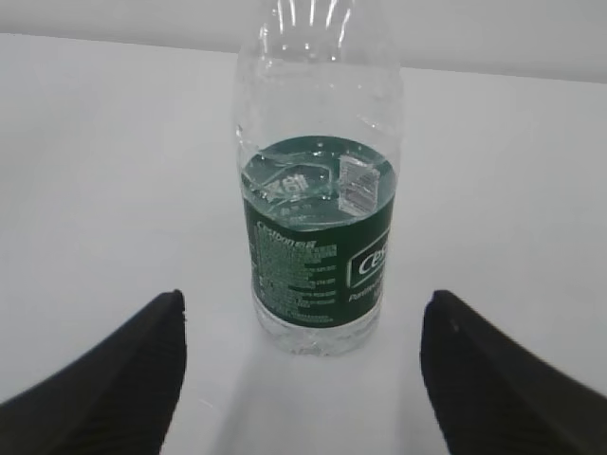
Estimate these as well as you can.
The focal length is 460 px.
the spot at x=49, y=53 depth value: 470 mm
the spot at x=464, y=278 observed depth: 240 mm
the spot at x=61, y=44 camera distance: 487 mm
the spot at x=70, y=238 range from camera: 267 mm
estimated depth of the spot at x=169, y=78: 424 mm
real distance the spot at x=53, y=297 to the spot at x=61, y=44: 356 mm
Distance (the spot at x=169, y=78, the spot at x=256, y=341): 295 mm
